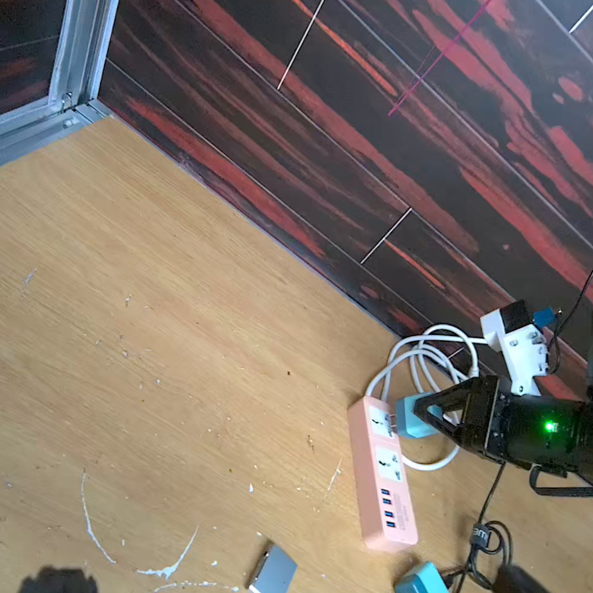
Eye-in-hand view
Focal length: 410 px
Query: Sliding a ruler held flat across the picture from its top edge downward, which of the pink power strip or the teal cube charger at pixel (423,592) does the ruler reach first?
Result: the pink power strip
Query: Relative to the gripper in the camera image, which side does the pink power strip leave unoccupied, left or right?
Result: left
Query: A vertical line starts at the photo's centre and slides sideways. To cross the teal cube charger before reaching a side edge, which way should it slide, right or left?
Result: right
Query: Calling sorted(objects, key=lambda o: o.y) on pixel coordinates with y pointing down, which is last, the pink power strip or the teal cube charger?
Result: the teal cube charger
